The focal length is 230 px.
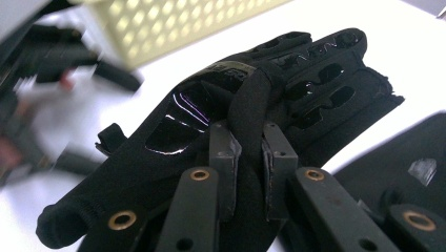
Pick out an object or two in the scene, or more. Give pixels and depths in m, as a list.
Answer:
- glove [295,79]: 0.141 m

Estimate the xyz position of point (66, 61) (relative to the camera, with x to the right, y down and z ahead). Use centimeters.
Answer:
(-12.1, -5.0, 17.7)

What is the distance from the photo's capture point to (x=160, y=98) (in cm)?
22.2

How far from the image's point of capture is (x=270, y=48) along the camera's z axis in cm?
16.6

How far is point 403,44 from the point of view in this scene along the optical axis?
26.4cm

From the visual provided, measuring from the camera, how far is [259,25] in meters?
0.282

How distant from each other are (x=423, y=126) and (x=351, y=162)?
84 millimetres

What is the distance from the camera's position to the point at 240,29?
10.93 inches

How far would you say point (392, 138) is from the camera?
7.82 inches

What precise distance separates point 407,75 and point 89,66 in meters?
0.311

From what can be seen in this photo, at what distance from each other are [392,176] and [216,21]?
0.757 ft

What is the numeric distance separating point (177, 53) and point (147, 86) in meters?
0.054

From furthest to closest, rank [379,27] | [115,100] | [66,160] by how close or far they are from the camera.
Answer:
[379,27], [115,100], [66,160]

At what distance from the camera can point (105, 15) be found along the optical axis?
0.643 ft

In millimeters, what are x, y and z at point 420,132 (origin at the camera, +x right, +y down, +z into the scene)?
(175, 6, 201)

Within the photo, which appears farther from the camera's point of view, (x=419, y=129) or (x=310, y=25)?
(x=310, y=25)

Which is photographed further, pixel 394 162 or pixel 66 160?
pixel 394 162

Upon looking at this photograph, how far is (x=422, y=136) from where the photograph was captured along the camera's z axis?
0.647 ft
